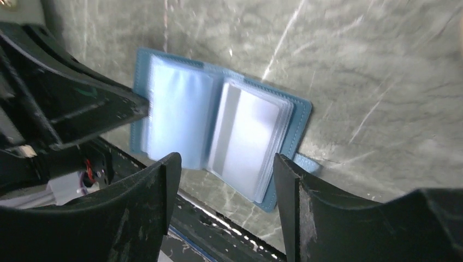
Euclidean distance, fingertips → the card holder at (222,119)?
~62 mm
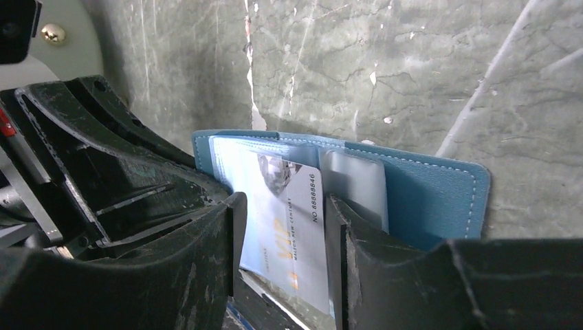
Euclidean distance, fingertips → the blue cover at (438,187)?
~71 mm
